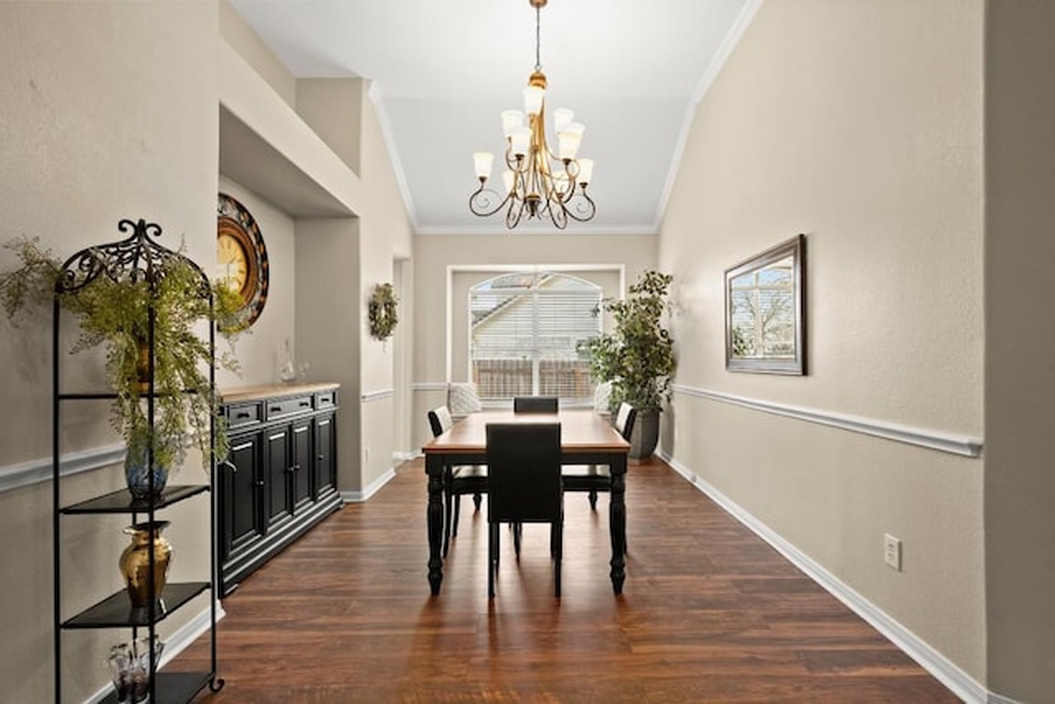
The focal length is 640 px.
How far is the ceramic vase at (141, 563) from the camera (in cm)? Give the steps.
Edge pixels: (145, 522), (145, 607)
True span ≈ 24.7 cm
Span in pixels = 607 − 522 = 85 px
Distance from the camera = focal length × true span / span in pixels = 640 × 24.7 / 85 = 186.0 cm
